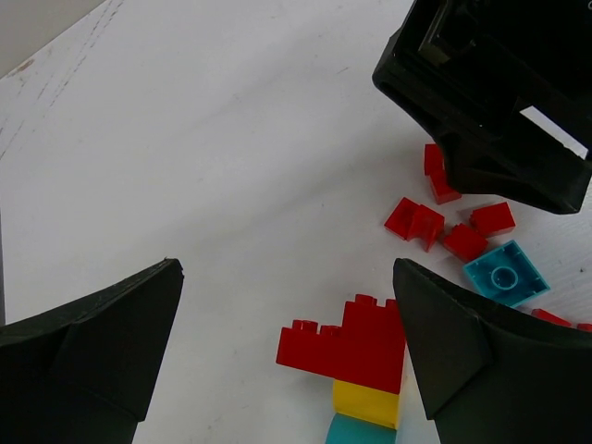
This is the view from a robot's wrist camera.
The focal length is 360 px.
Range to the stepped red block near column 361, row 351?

174 mm

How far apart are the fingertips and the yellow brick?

83 mm

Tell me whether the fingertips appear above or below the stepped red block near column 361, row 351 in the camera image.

above

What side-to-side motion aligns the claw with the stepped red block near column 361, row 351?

right: 36 mm

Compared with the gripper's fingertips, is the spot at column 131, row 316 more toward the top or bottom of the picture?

bottom

